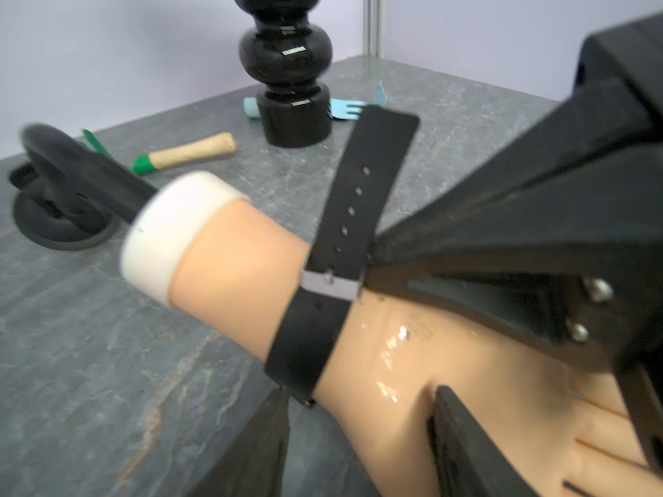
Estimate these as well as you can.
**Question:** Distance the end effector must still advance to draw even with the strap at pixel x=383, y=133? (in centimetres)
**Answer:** 2.9 cm

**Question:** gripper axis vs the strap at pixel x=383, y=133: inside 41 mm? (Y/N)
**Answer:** N

